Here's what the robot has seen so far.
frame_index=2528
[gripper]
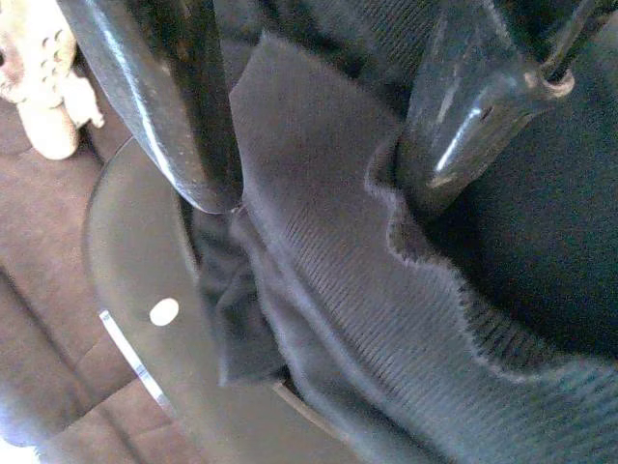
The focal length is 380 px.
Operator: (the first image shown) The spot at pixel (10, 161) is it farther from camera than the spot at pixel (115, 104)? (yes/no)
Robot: yes
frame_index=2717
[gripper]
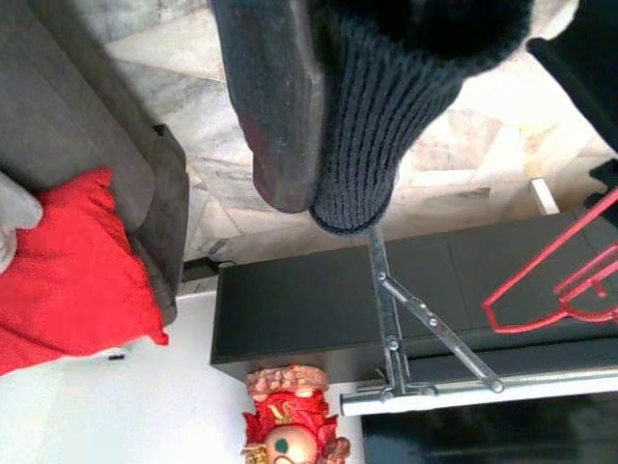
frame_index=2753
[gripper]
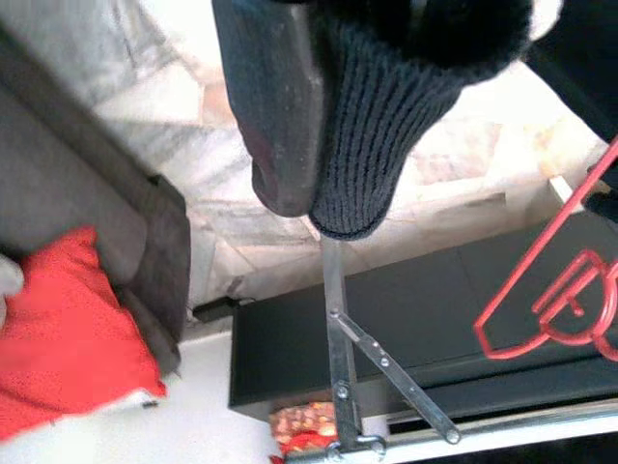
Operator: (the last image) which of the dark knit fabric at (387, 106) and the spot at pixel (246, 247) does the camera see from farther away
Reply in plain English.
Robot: The spot at pixel (246, 247) is the farther one.
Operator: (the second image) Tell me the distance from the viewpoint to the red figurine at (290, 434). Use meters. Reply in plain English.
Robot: Roughly 1.04 m.
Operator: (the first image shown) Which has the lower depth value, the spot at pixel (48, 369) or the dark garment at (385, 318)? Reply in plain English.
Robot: The dark garment at (385, 318).
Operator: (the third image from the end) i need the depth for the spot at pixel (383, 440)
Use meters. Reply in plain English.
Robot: 0.10 m.
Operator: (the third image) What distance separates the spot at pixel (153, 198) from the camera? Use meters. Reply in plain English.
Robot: Maybe 0.96 m.
